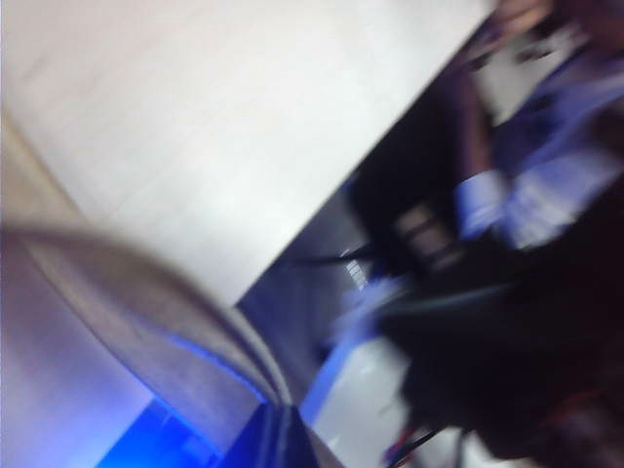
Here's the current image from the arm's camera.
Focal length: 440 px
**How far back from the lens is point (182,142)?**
about 24.9 cm

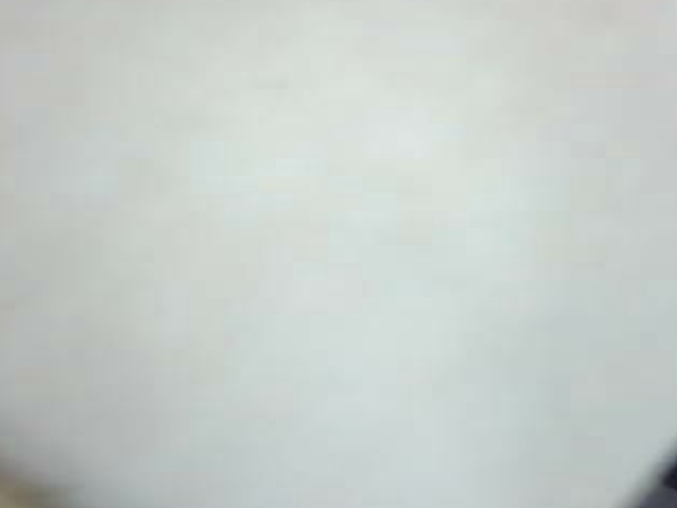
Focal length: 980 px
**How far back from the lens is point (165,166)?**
about 11.5 cm

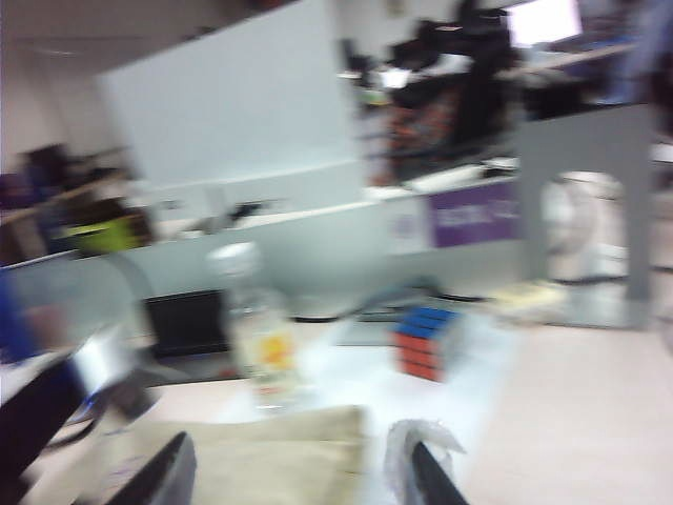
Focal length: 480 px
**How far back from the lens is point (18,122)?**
about 398.1 cm

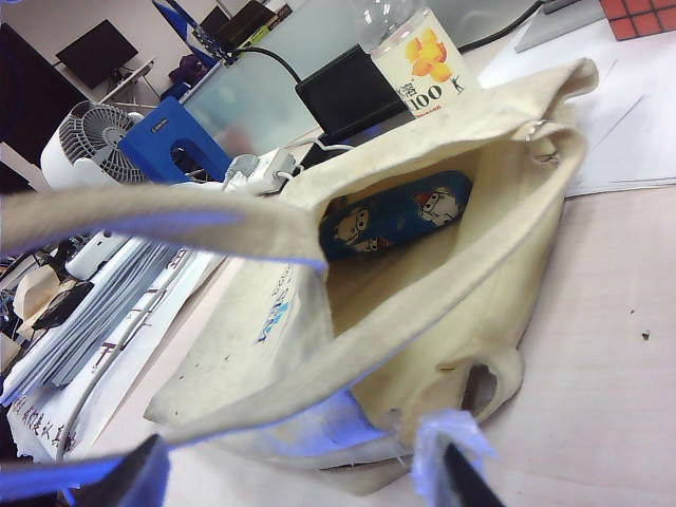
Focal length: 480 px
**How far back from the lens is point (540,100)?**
about 28.0 cm

